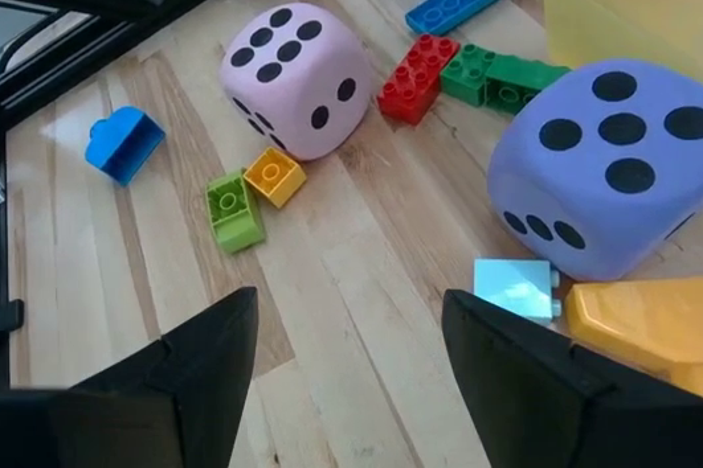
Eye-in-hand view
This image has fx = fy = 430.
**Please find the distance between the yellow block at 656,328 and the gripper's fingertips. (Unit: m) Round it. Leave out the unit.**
0.17

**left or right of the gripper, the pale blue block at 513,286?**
right

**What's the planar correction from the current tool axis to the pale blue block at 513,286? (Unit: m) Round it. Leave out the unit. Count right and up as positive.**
[0.10, -0.05]

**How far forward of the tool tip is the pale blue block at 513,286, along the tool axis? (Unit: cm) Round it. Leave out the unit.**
11

